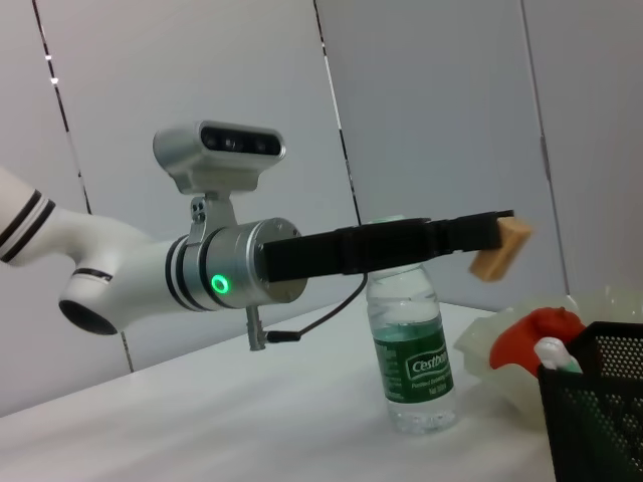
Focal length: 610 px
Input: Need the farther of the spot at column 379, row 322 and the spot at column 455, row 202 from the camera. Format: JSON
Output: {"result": "spot at column 455, row 202"}
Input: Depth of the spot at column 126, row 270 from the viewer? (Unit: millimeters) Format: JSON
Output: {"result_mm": 481}
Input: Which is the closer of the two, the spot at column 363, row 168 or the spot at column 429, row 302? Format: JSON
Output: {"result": "spot at column 429, row 302"}
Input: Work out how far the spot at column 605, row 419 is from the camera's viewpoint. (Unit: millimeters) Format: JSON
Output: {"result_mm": 295}
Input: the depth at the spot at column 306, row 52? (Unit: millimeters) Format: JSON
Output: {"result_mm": 968}
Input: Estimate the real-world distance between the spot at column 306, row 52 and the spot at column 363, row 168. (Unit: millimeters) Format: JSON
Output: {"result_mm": 203}
